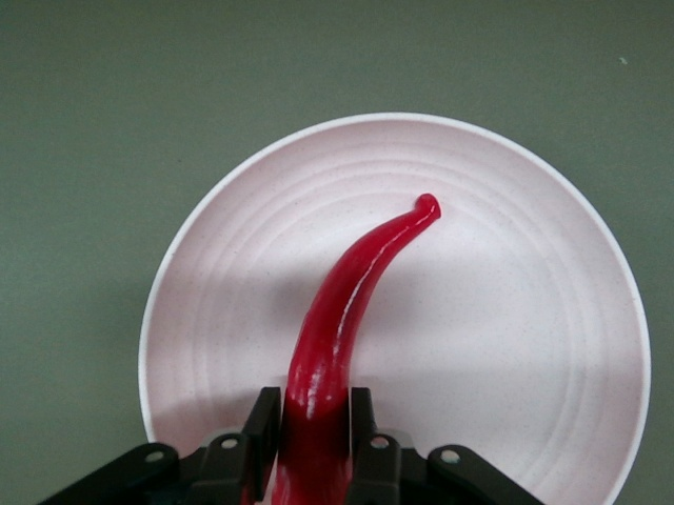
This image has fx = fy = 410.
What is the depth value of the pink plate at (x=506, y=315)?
The camera is 17.5 centimeters from the pink plate at (x=506, y=315).

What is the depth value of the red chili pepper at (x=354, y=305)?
The camera is 16.1 centimeters from the red chili pepper at (x=354, y=305).

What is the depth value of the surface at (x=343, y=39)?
The camera is 18.4 centimeters from the surface at (x=343, y=39).

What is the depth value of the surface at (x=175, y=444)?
The camera is 16.1 centimeters from the surface at (x=175, y=444).

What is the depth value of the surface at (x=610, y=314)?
The camera is 16.2 centimeters from the surface at (x=610, y=314).

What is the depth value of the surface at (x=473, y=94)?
The camera is 18.3 centimeters from the surface at (x=473, y=94).

